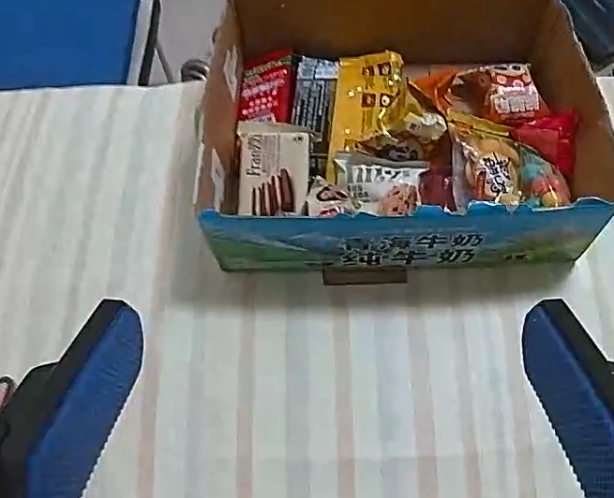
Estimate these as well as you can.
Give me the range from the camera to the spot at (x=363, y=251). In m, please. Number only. 0.447
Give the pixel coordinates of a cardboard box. (x=411, y=243)
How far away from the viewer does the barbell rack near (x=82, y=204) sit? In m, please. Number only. Not in this picture
